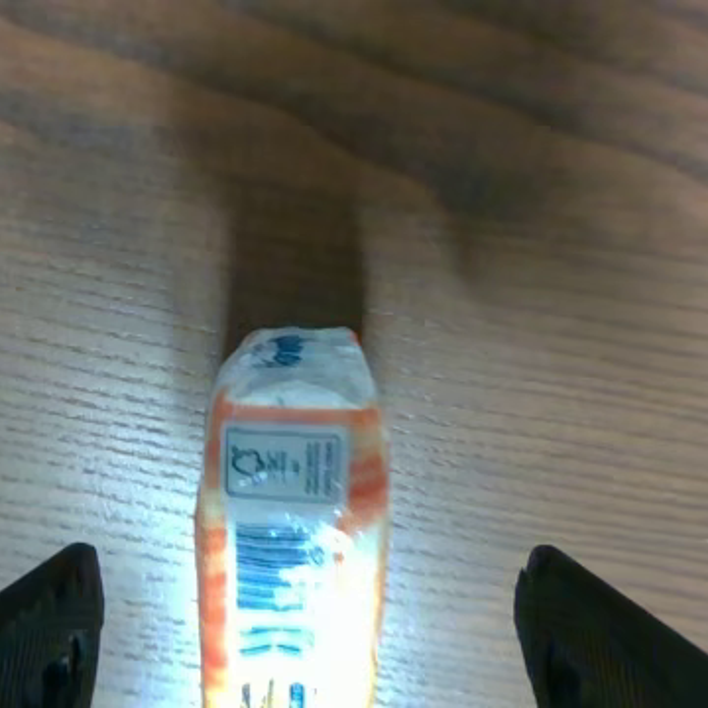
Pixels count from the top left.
the move, not forward, that aims the claw at the orange-and-white Kleenex tissue pack located at (292, 518) (inches)? Answer in JSON. Use signs: + is left and up.
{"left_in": 0.0, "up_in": 0.4}
